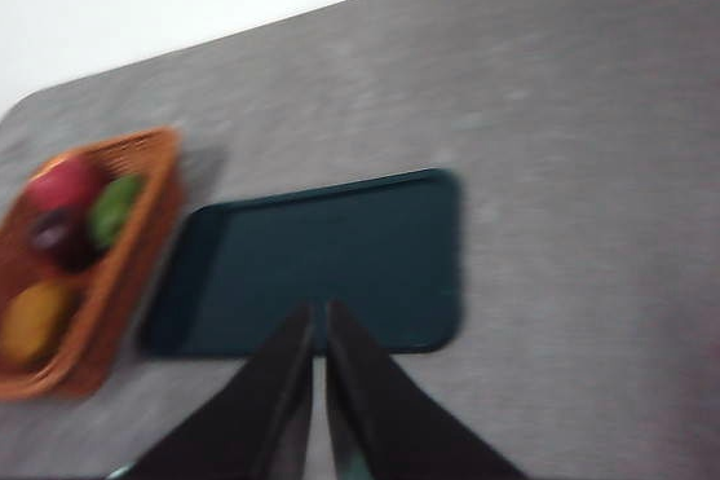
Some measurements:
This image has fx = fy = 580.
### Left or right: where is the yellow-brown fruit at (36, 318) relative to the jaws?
left

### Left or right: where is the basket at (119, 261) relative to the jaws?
left

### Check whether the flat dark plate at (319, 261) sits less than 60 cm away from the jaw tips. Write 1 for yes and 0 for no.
1

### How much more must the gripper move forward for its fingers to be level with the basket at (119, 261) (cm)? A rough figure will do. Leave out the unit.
31

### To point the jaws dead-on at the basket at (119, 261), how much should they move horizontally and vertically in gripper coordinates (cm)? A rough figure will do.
16 to the left, 16 down

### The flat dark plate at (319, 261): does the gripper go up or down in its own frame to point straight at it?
down

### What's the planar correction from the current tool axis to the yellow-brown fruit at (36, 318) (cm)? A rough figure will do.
23 to the left, 21 down

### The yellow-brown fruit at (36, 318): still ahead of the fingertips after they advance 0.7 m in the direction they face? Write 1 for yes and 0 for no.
0

